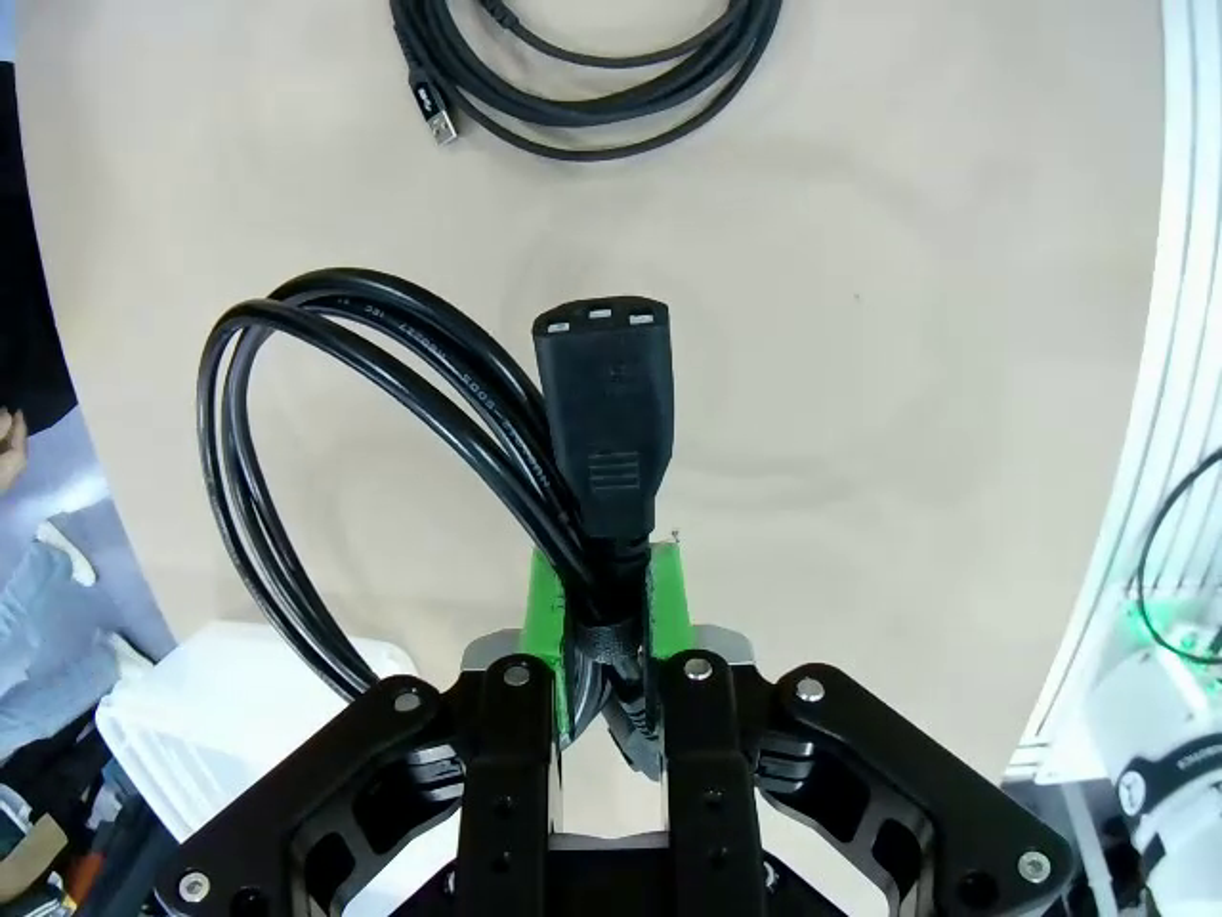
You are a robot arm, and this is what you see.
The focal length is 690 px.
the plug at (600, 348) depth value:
11.6 cm
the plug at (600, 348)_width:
2.2 cm
